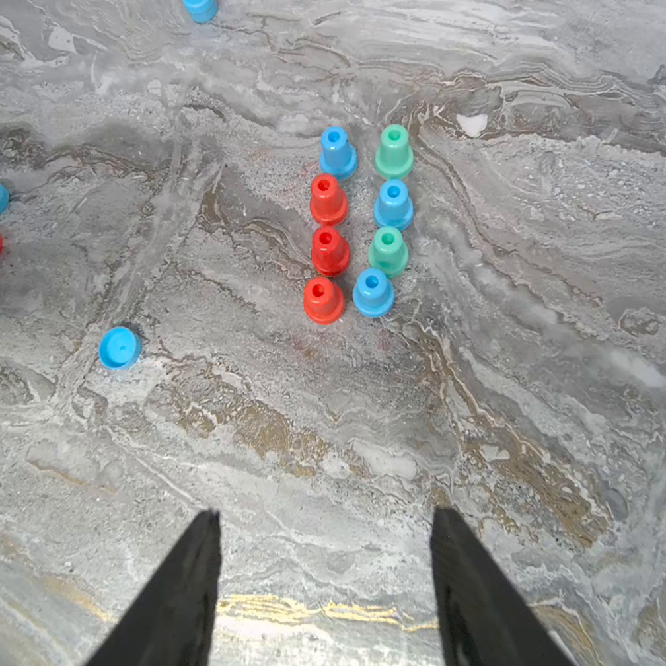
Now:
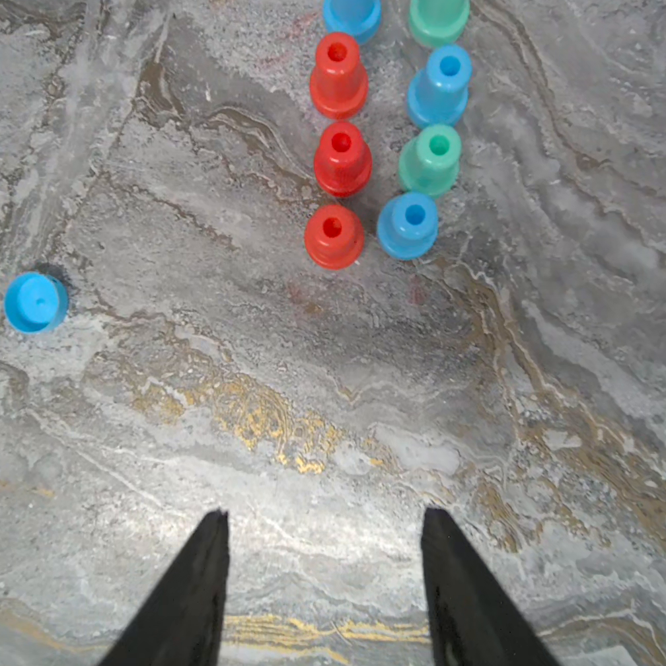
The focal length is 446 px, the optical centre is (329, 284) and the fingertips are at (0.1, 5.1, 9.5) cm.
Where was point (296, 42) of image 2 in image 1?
[303, 179]
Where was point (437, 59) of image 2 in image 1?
[385, 187]
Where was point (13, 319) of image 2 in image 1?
[102, 360]
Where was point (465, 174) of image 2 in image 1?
[416, 260]
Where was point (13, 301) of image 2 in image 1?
[104, 347]
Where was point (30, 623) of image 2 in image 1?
[87, 596]
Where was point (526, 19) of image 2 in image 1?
[454, 161]
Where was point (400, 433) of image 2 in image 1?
[372, 446]
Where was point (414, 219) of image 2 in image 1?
[370, 284]
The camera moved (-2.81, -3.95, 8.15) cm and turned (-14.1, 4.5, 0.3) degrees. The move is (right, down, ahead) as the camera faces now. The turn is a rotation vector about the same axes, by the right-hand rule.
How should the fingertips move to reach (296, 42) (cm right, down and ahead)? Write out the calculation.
Same point in image 1: (303, 179)
Lens distortion: small
Without the rotation = (303, 179) rotated by (14.1, -4.5, -0.3) degrees = (262, 52)
Shift in x = 262 − 296 = -34 px
Pixels from centre = 262 − 329 = -67 px
Depth = (focal length × move right − pixels from centre × move ahead) / shift = (446 × (-2.81) − (-67) × 8.15) / (-34) = (-1253.26 − (-546.05)) / (-34) = -707.21 / (-34) = 20.8 cm
Right of the camera ≈ -1.5 cm
Down from the camera ≈ -10.6 cm
From the fingertips = (right, down, depth) − fingertips = (-1.5, -10.6, 20.8) − (0.1, 5.1, 9.5) = (-1.6, -15.7, 11.3) cm
If I closed now, would that point be between the fingertips? no
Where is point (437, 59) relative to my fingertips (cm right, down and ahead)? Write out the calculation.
Same point in image 1: (385, 187)
Lens distortion: small
Without the rotation = (385, 187) rotated by (14.1, -4.5, -0.3) degrees = (352, 64)
Shift in x = 352 − 437 = -85 px
Pixels from centre = 352 − 329 = 23 px
Depth = (focal length × move right − pixels from centre × move ahead) / shift = (446 × (-2.81) − 23 × 8.15) / (-85) = (-1253.26 − 187.45) / (-85) = -1440.71 / (-85) = 16.9 cm
Right of the camera ≈ 4.1 cm
Down from the camera ≈ -8.0 cm
From the fingertips = (right, down, depth) − fingertips = (4.1, -8.0, 16.9) − (0.1, 5.1, 9.5) = (4.0, -13.1, 7.4) cm
If I closed now, would that point be between the fingertips? no
